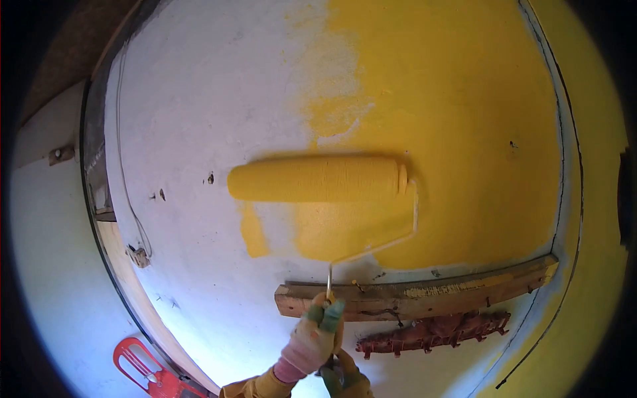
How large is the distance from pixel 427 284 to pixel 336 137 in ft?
0.895

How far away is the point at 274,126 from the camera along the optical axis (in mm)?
286

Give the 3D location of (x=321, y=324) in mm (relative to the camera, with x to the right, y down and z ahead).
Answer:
(-1, 156, 220)

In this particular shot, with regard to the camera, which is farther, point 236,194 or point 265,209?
point 265,209

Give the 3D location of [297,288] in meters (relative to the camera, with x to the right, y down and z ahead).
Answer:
(-0.044, 0.159, 0.335)

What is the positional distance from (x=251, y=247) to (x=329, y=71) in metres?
0.322

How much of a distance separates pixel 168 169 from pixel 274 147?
0.281 meters

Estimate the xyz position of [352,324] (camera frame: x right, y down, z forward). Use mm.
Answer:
(63, 259, 363)

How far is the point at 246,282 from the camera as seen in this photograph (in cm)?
38.9

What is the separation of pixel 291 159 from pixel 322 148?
4.5 cm

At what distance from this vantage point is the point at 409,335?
31.8 cm

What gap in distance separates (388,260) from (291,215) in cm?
16.9

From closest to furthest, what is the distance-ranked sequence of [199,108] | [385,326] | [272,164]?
1. [272,164]
2. [199,108]
3. [385,326]

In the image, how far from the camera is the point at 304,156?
268 mm

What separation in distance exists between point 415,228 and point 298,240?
183 millimetres

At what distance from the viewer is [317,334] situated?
0.209m

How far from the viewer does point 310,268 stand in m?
0.339

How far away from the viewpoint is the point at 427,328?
303mm

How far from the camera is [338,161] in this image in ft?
0.783

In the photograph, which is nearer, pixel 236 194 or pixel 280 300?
pixel 236 194

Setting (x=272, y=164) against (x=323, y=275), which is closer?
(x=272, y=164)

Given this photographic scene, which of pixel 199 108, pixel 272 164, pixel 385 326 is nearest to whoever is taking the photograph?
pixel 272 164

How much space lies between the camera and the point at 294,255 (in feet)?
1.111
